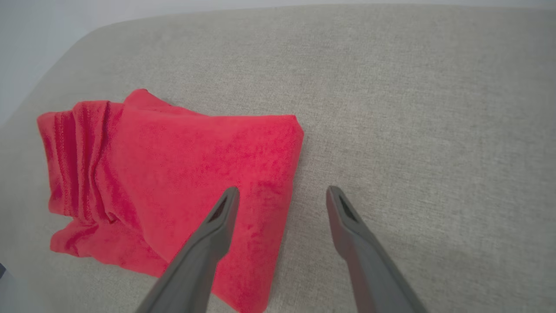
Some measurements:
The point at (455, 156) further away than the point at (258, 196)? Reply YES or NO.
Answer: YES
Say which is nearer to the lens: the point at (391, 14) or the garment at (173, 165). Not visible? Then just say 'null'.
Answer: the garment at (173, 165)
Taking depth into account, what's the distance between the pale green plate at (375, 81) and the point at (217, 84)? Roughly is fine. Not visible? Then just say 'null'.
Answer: null
